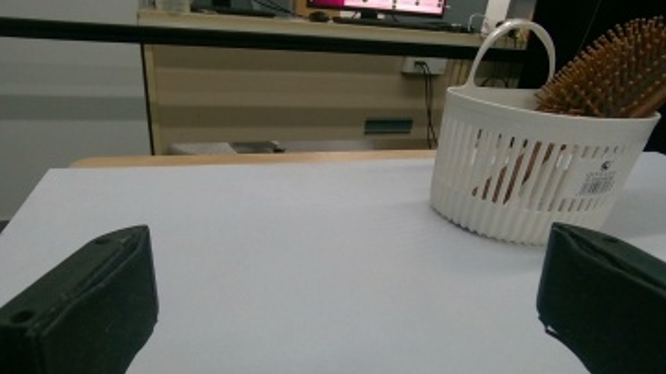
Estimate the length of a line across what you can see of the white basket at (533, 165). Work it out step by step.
True size: about 15.2 cm
Opposite edges: (448, 89), (609, 208)
Size in the image = sqrt((609 - 448)^2 + (208 - 89)^2) = 200 px
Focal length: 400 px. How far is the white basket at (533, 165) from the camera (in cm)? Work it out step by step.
Distance from the camera = focal length * true size / size in the image = 400 * 15.2 / 200 = 30.4 cm
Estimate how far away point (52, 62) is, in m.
1.17
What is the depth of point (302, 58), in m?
1.39
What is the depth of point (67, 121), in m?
1.24
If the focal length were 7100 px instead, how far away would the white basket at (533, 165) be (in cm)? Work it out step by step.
Distance from the camera = focal length * true size / size in the image = 7100 * 15.2 / 200 = 539.6 cm
